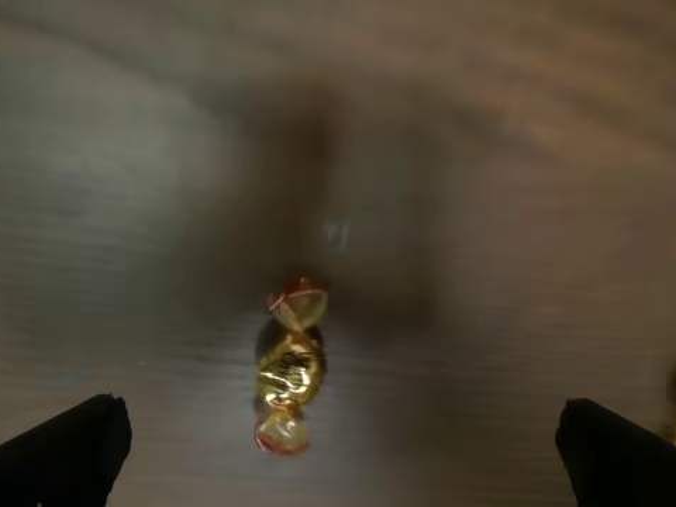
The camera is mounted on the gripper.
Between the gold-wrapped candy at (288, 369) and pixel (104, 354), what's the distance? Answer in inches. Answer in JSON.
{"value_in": 2.4}
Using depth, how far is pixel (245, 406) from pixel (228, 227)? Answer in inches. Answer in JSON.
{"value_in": 2.5}
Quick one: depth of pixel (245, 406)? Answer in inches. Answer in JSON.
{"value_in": 6.3}
